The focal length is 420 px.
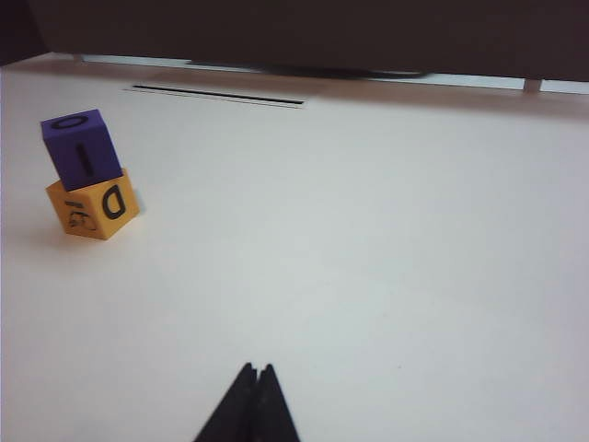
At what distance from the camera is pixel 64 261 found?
37.5 cm

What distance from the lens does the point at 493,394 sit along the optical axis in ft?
0.79

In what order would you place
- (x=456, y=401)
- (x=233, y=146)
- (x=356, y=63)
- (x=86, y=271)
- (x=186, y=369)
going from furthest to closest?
(x=356, y=63)
(x=233, y=146)
(x=86, y=271)
(x=186, y=369)
(x=456, y=401)

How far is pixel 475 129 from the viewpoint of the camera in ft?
1.79

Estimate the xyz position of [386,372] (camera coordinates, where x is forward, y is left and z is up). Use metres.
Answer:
(0.258, -0.053, -0.094)

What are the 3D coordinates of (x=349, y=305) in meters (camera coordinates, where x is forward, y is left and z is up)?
(0.306, -0.036, -0.063)

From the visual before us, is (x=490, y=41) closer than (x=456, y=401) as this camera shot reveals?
No

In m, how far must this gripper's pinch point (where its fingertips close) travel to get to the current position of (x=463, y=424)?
0.18

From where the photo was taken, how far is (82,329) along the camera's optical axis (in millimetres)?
305

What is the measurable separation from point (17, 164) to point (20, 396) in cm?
40.1

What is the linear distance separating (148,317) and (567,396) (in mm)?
275

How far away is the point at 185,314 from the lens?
0.31 m

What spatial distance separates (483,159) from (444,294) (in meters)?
0.23

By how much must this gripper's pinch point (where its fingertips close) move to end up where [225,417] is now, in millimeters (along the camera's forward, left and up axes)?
(-16, 5, 0)

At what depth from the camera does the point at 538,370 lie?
0.25m

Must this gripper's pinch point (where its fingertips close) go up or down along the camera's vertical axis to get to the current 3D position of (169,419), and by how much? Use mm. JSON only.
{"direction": "down", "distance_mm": 78}

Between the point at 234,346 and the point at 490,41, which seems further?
the point at 490,41

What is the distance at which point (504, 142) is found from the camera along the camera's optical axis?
50.8 centimetres

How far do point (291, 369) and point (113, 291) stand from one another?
0.17m

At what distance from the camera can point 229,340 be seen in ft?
0.94

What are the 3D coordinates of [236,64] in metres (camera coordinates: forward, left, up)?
(0.903, 0.135, 0.333)

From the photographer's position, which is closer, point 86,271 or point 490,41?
point 86,271

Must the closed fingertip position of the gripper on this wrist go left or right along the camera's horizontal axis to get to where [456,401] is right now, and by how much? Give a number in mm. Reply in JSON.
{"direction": "right", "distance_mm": 98}

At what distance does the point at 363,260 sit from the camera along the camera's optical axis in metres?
0.35

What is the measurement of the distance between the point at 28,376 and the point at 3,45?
117.4 cm

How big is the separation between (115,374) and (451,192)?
13.23 inches

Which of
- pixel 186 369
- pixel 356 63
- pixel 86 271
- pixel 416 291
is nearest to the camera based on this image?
pixel 186 369
